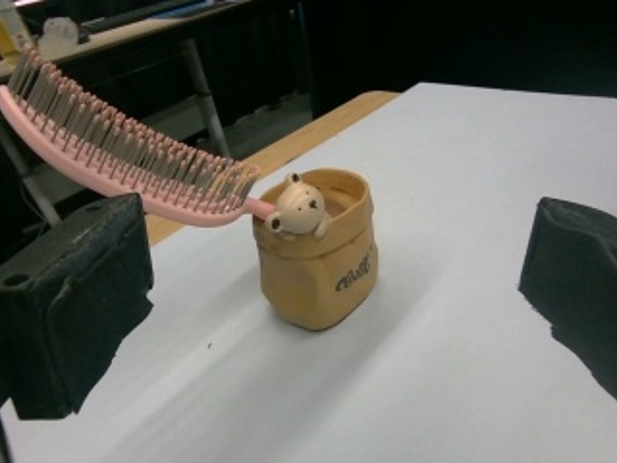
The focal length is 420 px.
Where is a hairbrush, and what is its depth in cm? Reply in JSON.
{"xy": [116, 145], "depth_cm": 17.4}
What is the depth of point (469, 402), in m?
0.218
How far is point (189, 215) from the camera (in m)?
0.189
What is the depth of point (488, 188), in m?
0.375
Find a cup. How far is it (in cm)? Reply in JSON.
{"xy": [319, 253], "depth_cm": 24.0}
